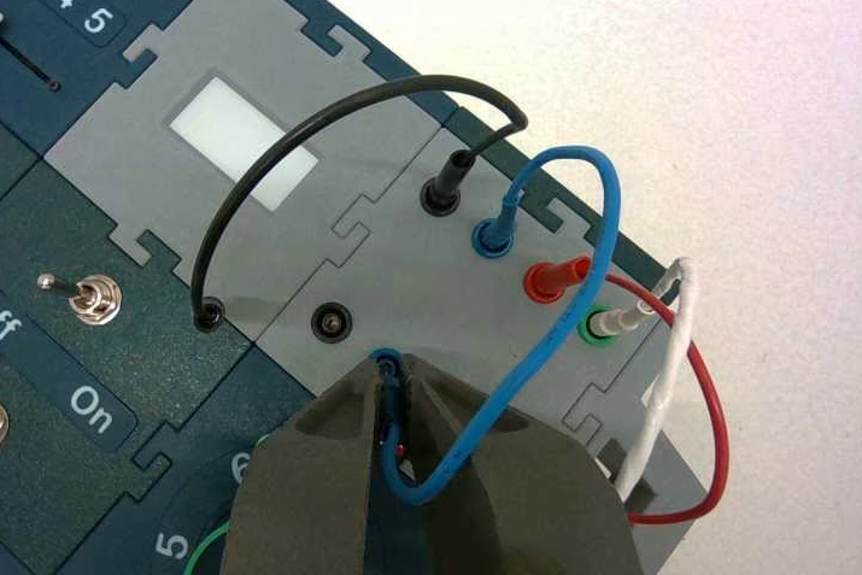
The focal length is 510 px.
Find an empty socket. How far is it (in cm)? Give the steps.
Location: (332, 320)
Edges: (311, 323), (352, 323)
Size in pixels = 352 − 311 = 41 px
Actual size ≈ 1.3 cm
Distance = focal length × actual size ÷ size in pixels = 510 × 1.3 ÷ 41 = 16.2 cm
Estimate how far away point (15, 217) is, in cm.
17.3
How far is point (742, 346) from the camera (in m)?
0.253
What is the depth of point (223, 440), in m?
0.164
